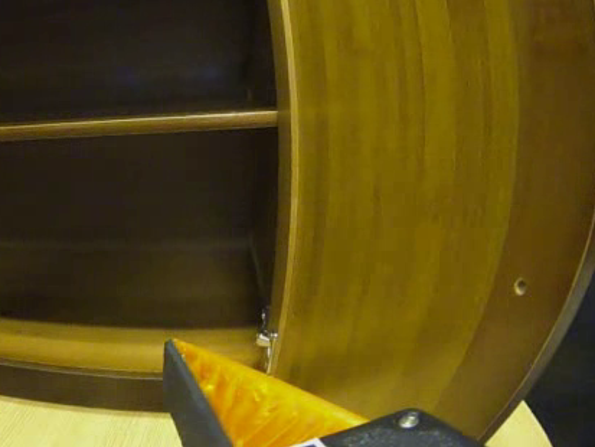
Prompt: Is pixel (419,42) more distant from the camera than 6 centimetres? (Y/N)
Response: Y

Prompt: Is pixel (306,215) more distant from the camera than 17 centimetres? (Y/N)
Response: Y

Prompt: Is pixel (373,35) more distant from the camera than 10 centimetres? (Y/N)
Response: Y

Prompt: Is pixel (192,41) more distant from the camera than 39 centimetres? (Y/N)
Response: Y

Prompt: Is pixel (360,172) more distant from the camera than 13 centimetres? (Y/N)
Response: Y

